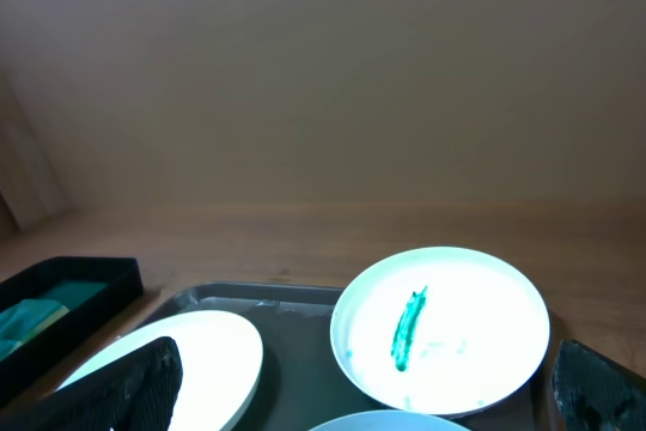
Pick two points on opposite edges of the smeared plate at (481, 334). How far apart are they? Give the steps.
Actual size: about 17.9 cm
Edges: (333, 315), (547, 345)
Size in the image = sqrt((547 - 333)^2 + (345 - 315)^2) = 216 px
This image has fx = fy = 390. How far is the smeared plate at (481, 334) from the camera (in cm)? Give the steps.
Depth = focal length * actual size / size in the image = 390 * 17.9 / 216 = 32.3 cm
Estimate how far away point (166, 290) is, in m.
0.503
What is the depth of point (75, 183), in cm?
88.2
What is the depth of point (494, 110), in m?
0.544
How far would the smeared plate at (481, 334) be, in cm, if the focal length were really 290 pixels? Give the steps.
Depth = focal length * actual size / size in the image = 290 * 17.9 / 216 = 24.0 cm
